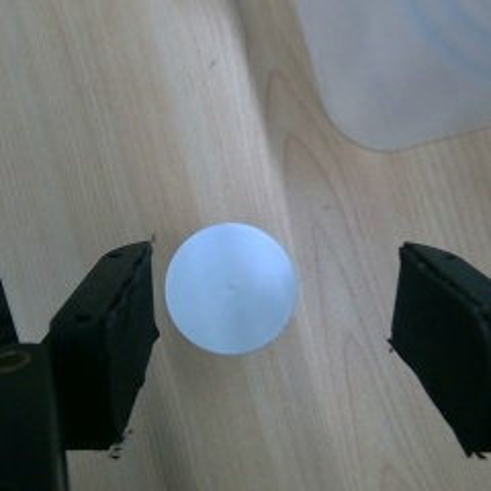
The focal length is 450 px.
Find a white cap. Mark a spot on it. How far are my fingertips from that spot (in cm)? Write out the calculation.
Where the fingertips would meet: at (271, 271), depth ~ 11.2 cm
White cap: at (230, 281), depth ~ 13.5 cm
Ahead = object depth - fingertip depth = 13.5 - 11.2 = 2.3 cm
Right of the fingertips ~ -1.1 cm
Down from the fingertips ~ 0.4 cm
Distance = sqrt(ahead**2 + right**2 + down**2) = sqrt(2.3**2 + (-1.1)**2 + 0.4**2) = 2.6 cm
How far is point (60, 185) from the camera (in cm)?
18.7
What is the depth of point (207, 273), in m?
0.135
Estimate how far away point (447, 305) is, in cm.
8.3
